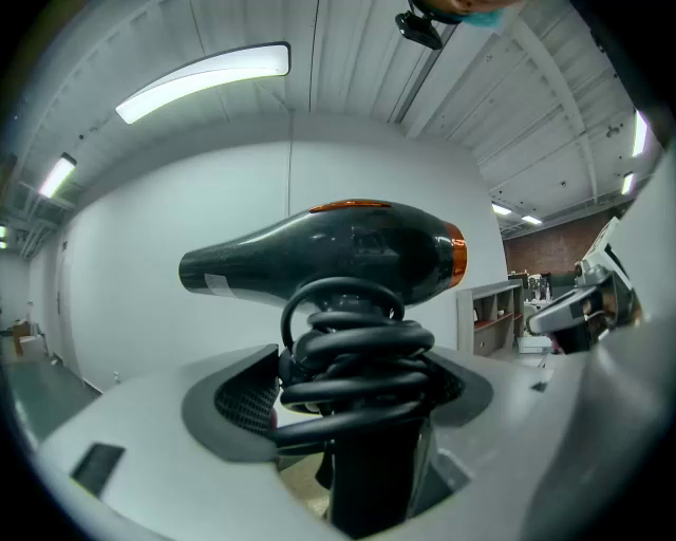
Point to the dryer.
338,254
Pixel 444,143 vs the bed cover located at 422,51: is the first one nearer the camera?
bed cover not found
